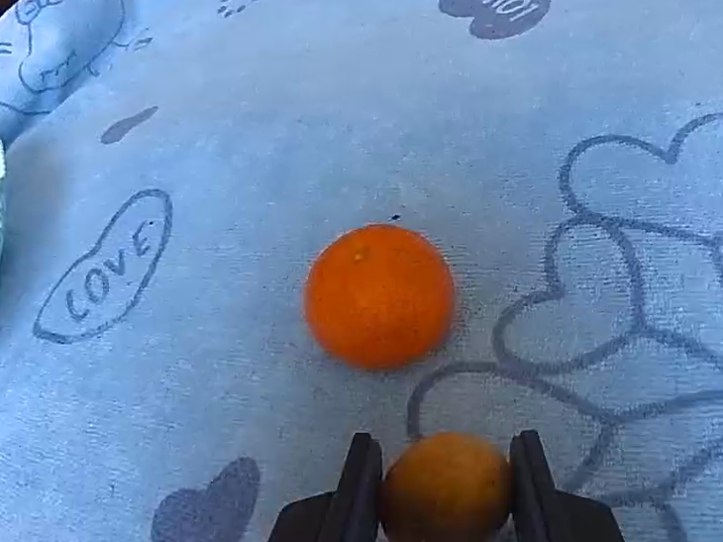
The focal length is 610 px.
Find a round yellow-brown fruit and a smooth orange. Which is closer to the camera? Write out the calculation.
Round yellow-brown fruit: pixel (448, 488), depth ≈ 10.7 cm
Smooth orange: pixel (381, 291), depth ≈ 15.2 cm
Comparison: 10.7 < 15.2
Answer: round yellow-brown fruit
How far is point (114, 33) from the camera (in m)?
0.401
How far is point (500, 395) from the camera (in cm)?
15.4
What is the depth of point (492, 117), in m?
0.228
